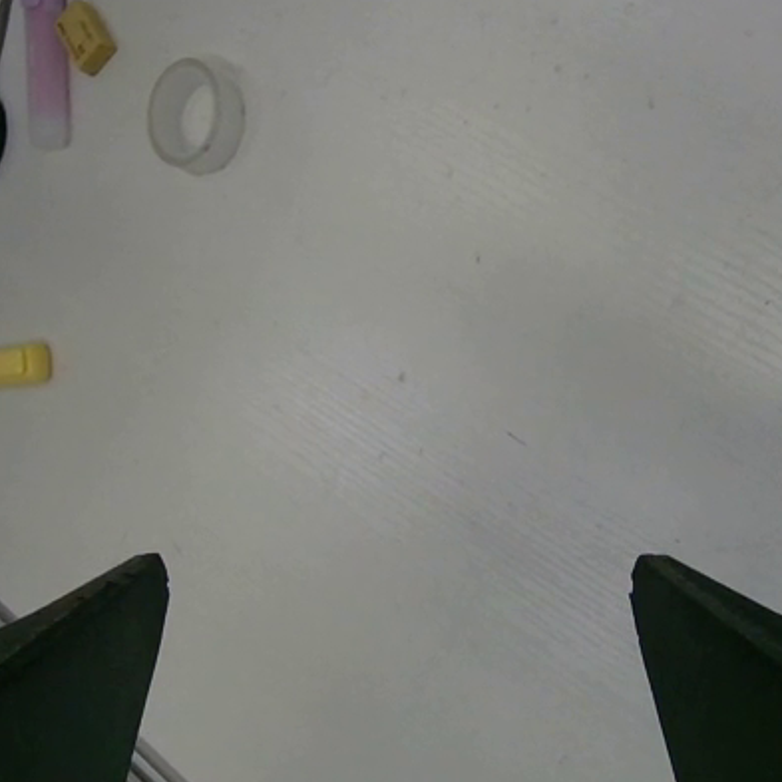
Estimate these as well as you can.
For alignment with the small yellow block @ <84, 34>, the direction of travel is left.
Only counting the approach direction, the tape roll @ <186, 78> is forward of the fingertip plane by 331mm.
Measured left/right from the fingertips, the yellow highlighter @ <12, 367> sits 232mm left.
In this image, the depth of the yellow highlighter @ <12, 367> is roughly 469mm.
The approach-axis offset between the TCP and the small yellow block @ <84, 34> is 371mm.
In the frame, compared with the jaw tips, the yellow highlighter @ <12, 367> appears higher.
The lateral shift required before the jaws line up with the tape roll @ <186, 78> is 109mm left.
